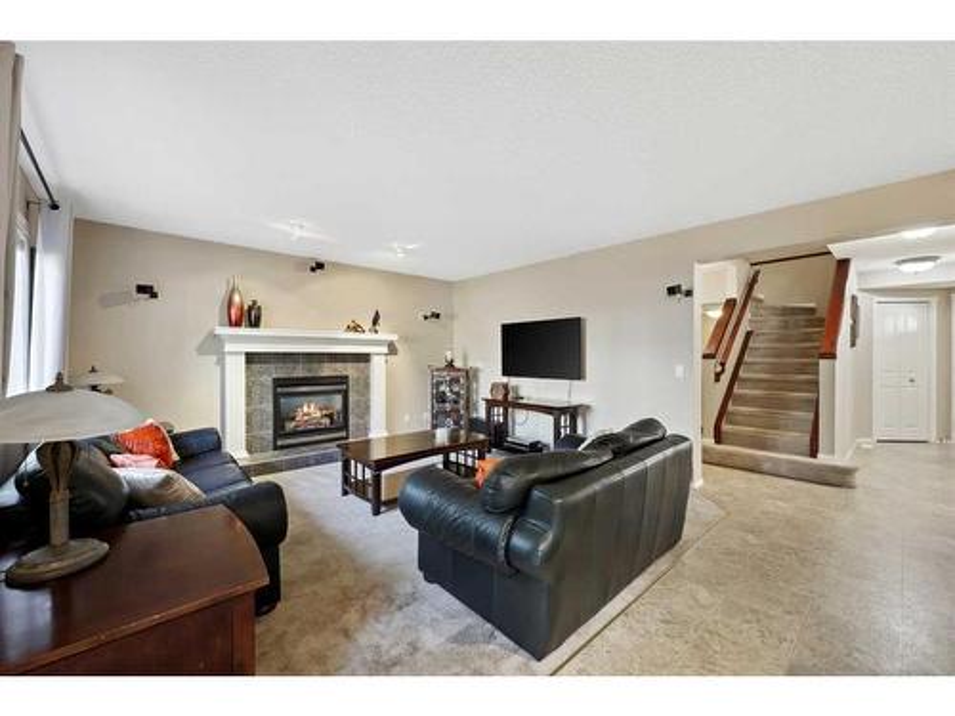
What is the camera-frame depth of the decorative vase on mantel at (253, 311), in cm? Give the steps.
Edges: (254, 299), (253, 328)
Physical size across the view ~ 31.8 cm
Size in the image = sqrt((254 - 253)**2 + (328 - 299)**2) = 29 px
Focal length ~ 410 px
Distance = focal length * physical size / size in the image = 410 * 31.8 / 29 = 449.6 cm
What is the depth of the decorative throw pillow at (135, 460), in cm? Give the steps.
Edges: (110, 460), (158, 460)
Physical size across the view ~ 30.5 cm
Size in the image = 158 - 110 = 48 px
Distance = focal length * physical size / size in the image = 410 * 30.5 / 48 = 260.5 cm
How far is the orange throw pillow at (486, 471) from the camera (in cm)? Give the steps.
Edges: (497, 458), (476, 486)
Physical size across the view ~ 20.1 cm
Size in the image = sqrt((497 - 476)**2 + (486 - 458)**2) = 35 px
Distance = focal length * physical size / size in the image = 410 * 20.1 / 35 = 235.5 cm
